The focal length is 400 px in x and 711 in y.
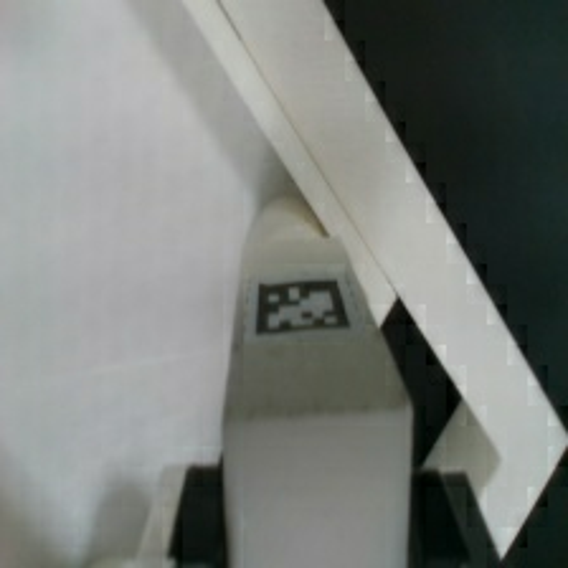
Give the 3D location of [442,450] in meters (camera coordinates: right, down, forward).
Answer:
(0.065, 0.040, 0.169)

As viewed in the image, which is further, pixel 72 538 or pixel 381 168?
pixel 72 538

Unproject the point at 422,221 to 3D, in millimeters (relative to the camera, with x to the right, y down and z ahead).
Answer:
(42, -10, 126)

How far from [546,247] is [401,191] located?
0.265ft

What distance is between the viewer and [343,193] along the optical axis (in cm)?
12.3

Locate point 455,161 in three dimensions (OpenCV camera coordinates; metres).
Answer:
(0.064, -0.026, 0.154)

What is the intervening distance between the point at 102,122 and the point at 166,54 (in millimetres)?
26

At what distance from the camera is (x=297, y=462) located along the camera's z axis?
0.06 m

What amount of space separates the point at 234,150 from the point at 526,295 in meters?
0.12

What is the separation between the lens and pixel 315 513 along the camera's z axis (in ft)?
0.21

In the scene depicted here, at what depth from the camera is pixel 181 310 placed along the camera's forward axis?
0.15 meters

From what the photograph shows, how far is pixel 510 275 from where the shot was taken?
0.16 metres

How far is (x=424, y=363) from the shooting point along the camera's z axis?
0.17m

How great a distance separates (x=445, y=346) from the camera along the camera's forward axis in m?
0.14

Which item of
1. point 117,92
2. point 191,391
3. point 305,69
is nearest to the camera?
point 305,69

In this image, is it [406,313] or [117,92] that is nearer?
[117,92]

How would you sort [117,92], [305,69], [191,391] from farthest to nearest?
1. [191,391]
2. [117,92]
3. [305,69]

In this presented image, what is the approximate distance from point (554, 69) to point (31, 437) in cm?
21.5

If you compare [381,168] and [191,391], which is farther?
[191,391]

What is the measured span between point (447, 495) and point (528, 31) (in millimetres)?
118

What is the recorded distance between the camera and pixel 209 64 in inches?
5.37

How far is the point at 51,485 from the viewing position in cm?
15.9

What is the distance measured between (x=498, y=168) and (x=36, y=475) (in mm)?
193
